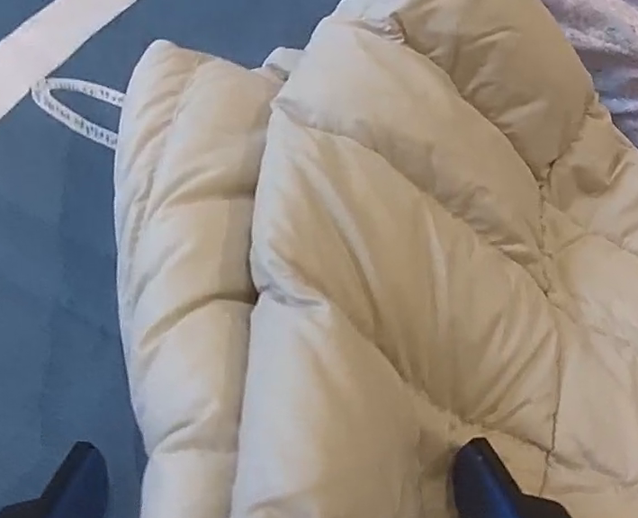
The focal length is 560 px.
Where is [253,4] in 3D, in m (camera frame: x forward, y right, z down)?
(0.256, -0.031, -0.128)

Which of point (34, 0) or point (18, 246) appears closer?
point (18, 246)

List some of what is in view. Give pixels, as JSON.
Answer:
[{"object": "cream quilted puffer jacket", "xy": [466, 353]}]

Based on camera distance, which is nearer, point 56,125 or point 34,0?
point 56,125

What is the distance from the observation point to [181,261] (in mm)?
110

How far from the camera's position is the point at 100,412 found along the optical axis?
12.8 cm

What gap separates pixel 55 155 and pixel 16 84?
38 millimetres

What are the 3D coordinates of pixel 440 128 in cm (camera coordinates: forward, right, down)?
(14.1, 3.2, -3.5)

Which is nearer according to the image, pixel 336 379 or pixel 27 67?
pixel 336 379

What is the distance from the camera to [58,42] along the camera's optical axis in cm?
18.7

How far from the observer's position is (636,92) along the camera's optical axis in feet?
1.171

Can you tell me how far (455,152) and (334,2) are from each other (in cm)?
19.5

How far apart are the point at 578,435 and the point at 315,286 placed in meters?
0.094

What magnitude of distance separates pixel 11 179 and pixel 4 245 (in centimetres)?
2.4

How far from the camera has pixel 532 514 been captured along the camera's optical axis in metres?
0.084

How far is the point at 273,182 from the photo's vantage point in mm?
115

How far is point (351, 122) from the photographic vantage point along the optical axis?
0.426 feet

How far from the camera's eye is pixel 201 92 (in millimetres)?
135
